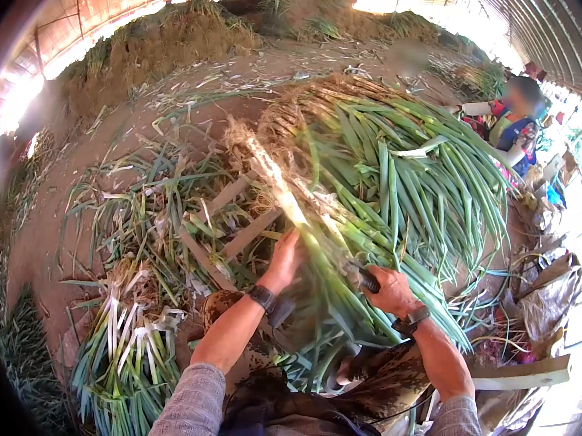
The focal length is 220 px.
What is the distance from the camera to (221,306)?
43.5 cm

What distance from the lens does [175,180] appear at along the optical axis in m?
1.116

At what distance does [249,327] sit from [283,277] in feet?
0.424

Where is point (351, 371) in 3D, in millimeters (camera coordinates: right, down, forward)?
(204, 550, 636)

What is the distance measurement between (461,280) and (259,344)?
3.670 feet

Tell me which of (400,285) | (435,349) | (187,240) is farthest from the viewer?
(187,240)

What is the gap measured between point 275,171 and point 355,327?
1.543 feet

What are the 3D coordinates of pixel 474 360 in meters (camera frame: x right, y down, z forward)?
(0.909, 0.735, 0.662)

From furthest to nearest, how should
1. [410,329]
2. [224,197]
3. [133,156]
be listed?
[133,156] → [224,197] → [410,329]

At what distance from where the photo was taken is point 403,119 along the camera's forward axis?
2.088ft

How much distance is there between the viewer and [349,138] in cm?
67.7

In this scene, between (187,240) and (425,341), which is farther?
(187,240)

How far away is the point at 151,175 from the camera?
45.59 inches

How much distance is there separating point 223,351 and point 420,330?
0.378 metres

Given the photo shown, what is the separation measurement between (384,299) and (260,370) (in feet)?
1.101

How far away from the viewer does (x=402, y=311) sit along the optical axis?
15.22 inches

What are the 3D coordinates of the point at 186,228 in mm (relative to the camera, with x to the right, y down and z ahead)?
(-358, 34, 708)

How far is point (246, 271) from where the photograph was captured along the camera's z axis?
0.947 meters

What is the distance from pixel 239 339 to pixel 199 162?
3.778 feet

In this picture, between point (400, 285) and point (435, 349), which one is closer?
point (435, 349)

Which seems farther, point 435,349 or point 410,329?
point 410,329

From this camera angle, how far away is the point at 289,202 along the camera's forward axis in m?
0.498

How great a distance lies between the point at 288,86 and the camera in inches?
69.00
